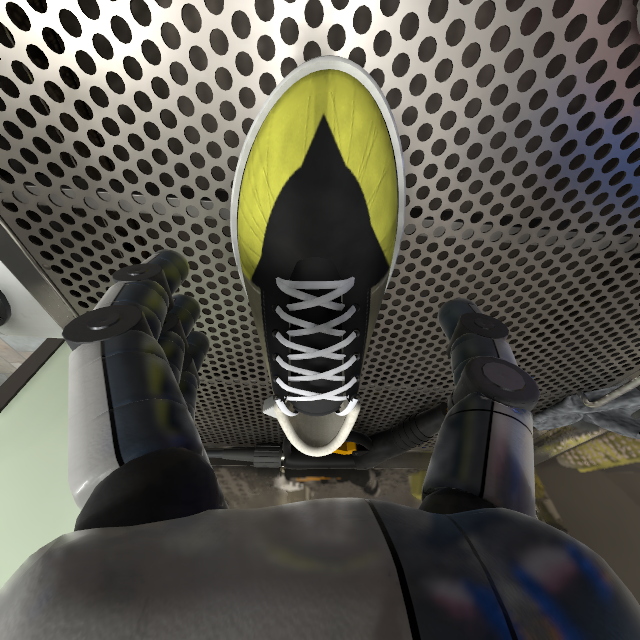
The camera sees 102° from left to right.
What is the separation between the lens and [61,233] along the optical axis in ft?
0.611

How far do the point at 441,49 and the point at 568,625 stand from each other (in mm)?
190

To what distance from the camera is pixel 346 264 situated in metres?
0.132

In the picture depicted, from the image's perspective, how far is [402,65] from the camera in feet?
0.731

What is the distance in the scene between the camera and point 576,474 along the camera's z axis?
40.3 centimetres

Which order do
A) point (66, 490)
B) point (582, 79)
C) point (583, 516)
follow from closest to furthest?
point (582, 79)
point (583, 516)
point (66, 490)

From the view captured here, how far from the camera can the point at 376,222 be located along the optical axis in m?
0.125

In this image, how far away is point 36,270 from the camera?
0.208m

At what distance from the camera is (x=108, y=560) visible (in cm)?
2.7

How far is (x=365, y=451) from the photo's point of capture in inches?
16.73

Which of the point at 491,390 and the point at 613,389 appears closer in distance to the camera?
the point at 491,390

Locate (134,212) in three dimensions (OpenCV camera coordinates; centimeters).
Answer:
(-12.7, -7.3, 17.6)

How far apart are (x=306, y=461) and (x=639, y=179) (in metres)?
0.498

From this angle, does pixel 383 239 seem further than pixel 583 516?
No

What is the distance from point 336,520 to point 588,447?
562 millimetres

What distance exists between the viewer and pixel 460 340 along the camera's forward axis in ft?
0.360

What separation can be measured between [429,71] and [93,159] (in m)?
0.193

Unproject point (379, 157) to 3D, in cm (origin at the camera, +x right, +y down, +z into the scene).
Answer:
(2.6, -7.2, 11.4)

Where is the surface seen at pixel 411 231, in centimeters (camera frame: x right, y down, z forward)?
(6.7, -6.5, 18.9)

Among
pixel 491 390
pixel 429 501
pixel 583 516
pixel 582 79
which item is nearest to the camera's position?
pixel 429 501

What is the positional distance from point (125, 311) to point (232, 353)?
222mm

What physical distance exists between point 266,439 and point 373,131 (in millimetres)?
476

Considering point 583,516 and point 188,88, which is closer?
point 188,88
